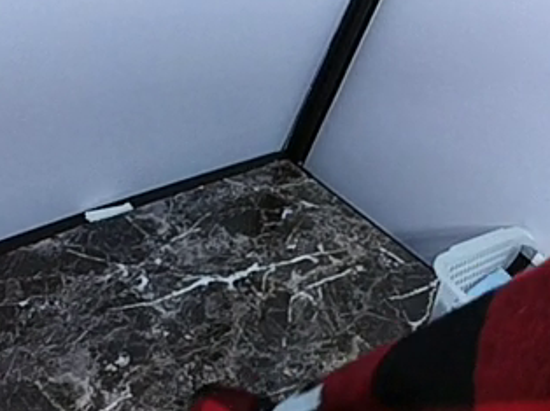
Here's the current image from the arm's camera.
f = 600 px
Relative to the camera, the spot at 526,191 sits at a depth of 77.5 centimetres.
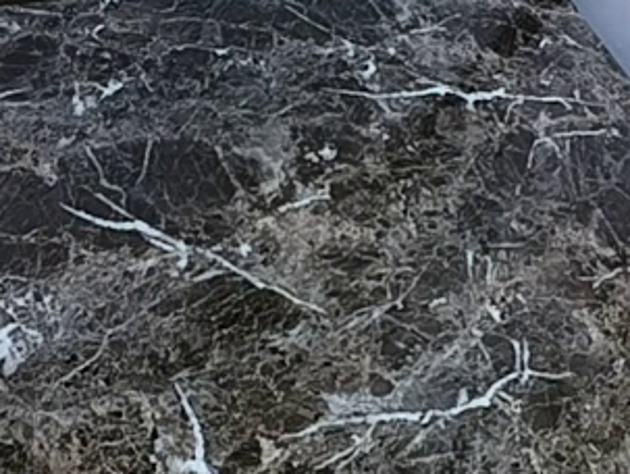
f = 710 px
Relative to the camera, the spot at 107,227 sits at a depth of 40.9 centimetres.
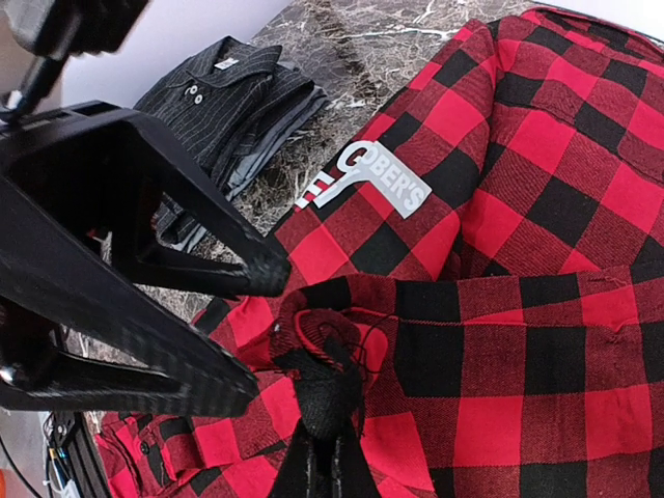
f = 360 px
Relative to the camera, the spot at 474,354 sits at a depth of 16.9 centimetres.
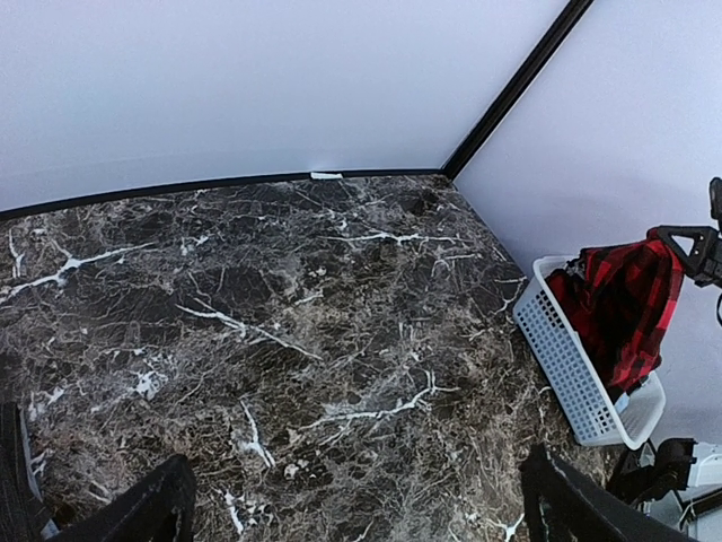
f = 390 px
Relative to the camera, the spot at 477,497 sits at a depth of 39.5 centimetres.
